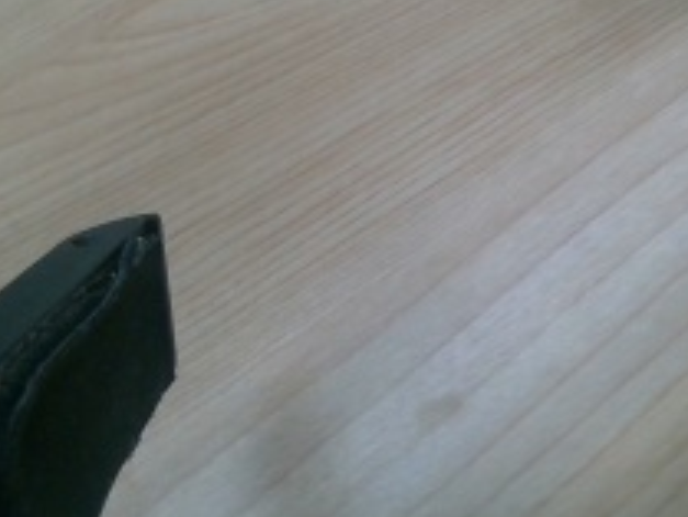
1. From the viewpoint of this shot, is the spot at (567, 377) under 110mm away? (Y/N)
N.
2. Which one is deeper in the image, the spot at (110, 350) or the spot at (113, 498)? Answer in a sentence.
Of the spot at (113, 498) and the spot at (110, 350), the camera is farther from the spot at (113, 498).
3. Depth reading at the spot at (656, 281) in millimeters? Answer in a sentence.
The picture puts the spot at (656, 281) at a depth of 140mm.
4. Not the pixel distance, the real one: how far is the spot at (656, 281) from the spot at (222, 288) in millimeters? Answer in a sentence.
distance from the spot at (656, 281) to the spot at (222, 288) is roughly 89mm
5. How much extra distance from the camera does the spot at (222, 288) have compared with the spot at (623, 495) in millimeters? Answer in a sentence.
The spot at (222, 288) is more remote from the camera than the spot at (623, 495) by 24mm.
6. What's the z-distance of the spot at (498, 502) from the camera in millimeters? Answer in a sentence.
In this image, the depth of the spot at (498, 502) is roughly 130mm.
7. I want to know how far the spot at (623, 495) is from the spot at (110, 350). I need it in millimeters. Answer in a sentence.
The Euclidean distance from the spot at (623, 495) to the spot at (110, 350) measures 94mm.
